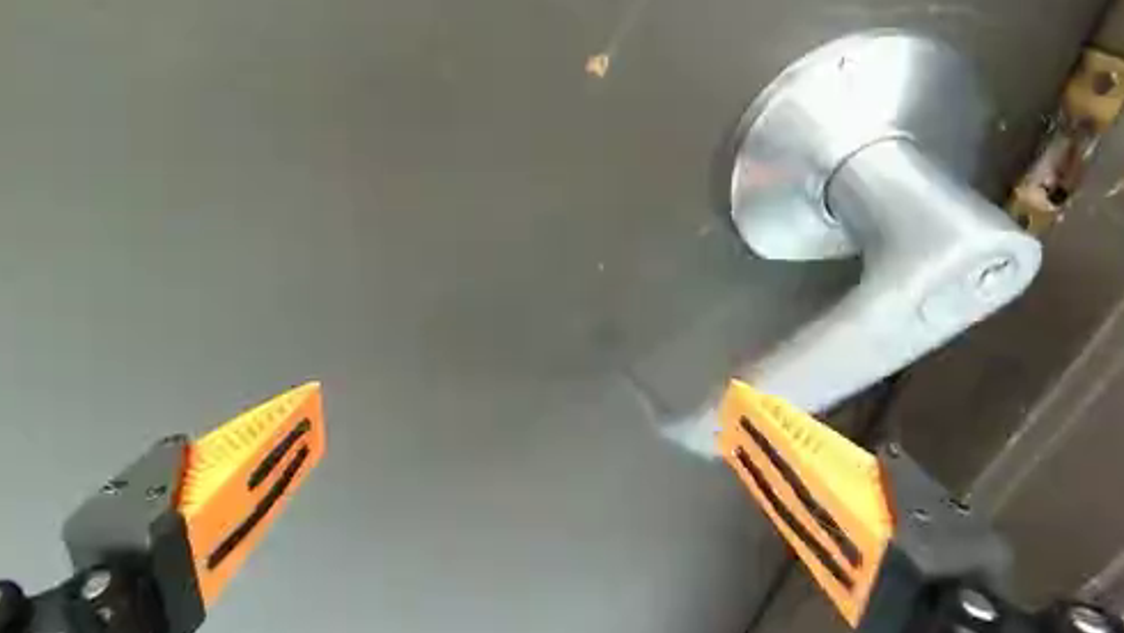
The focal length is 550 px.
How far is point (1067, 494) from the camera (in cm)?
18.1
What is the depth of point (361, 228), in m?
0.188
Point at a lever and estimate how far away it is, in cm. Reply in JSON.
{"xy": [856, 150], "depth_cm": 16.3}
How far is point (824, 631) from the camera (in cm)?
30.8
